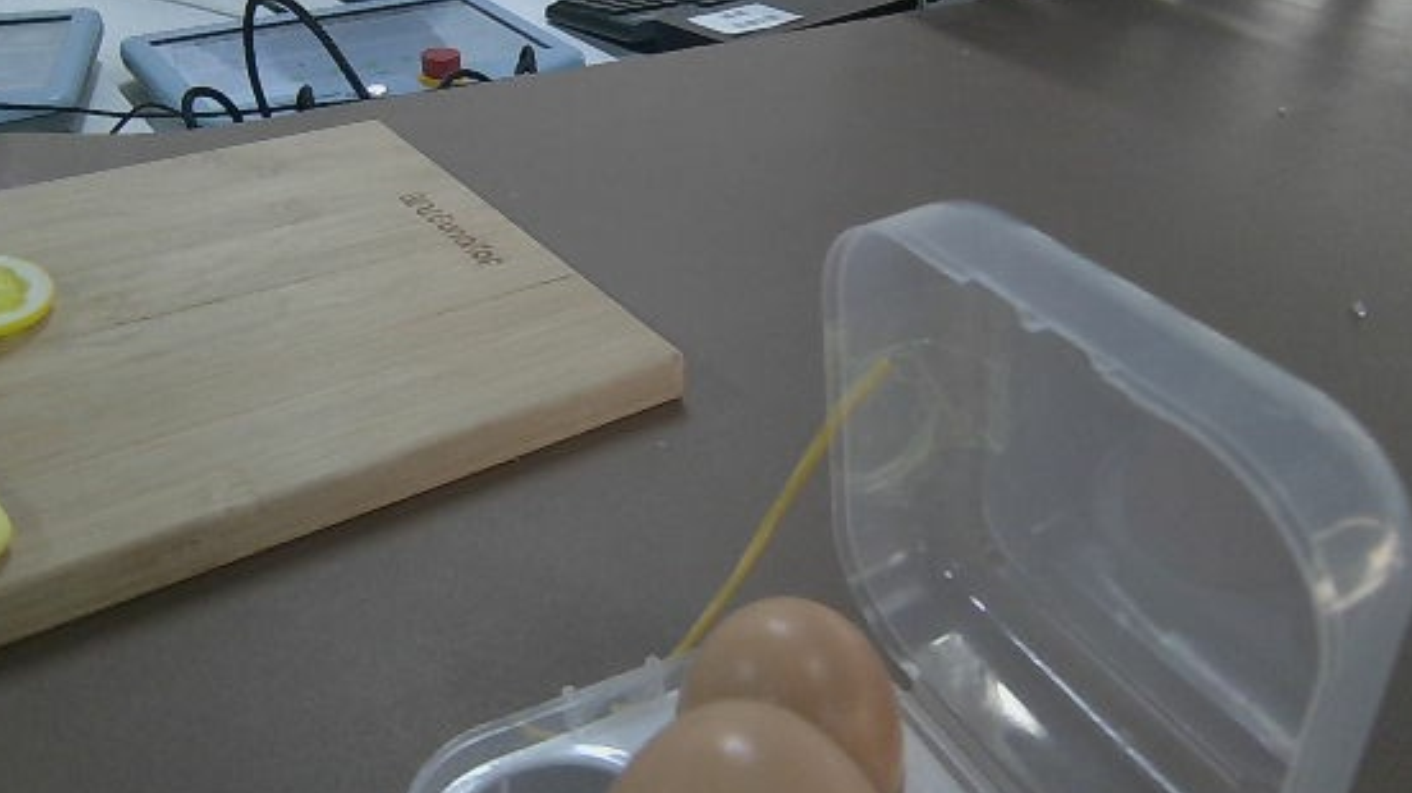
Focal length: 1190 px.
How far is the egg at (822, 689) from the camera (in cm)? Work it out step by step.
Real span ≈ 3.7 cm
Edge pixels: (706, 638), (898, 723)
Apparent span = sqrt((898 - 706)^2 + (723 - 638)^2) = 210 px
Depth = focal length * real span / apparent span = 1190 * 3.7 / 210 = 21.0 cm
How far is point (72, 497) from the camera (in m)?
0.309
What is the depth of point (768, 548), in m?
0.330
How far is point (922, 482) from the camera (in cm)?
26.1
